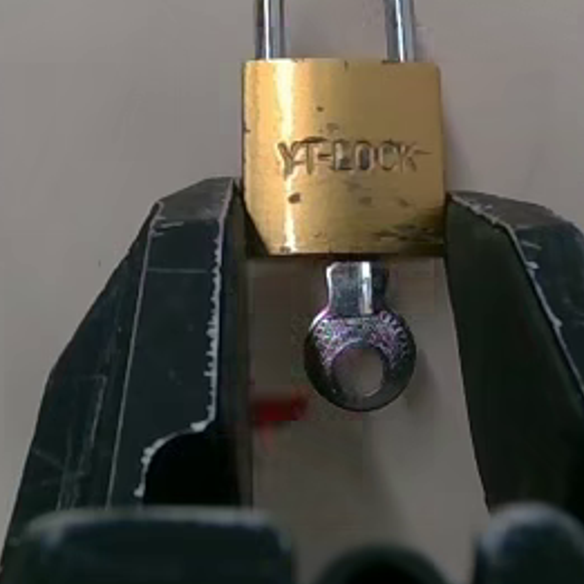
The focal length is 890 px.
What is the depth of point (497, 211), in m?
0.093
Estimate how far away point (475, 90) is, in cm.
11.5
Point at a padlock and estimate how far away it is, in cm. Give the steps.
Position in the image: (343, 135)
Opposite edges: (245, 91), (439, 91)
Size in pixels = 439 - 245 = 194 px
True size ≈ 2.3 cm
Distance from the camera = focal length * true size / size in pixels = 890 * 2.3 / 194 = 10.6 cm
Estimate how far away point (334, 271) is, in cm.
10.2
